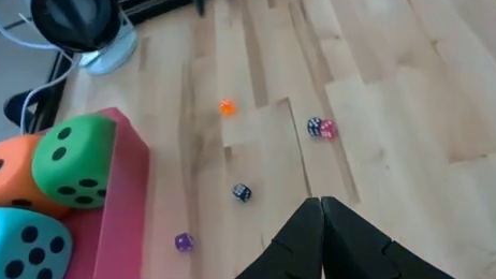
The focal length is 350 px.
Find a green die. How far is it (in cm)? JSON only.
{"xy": [73, 155], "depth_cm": 34.6}
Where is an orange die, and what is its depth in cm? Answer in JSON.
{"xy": [1, 185], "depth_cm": 35.2}
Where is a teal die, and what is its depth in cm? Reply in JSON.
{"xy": [9, 244], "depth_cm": 31.6}
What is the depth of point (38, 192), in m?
0.363
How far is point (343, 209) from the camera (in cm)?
9.5
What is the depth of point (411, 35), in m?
0.411
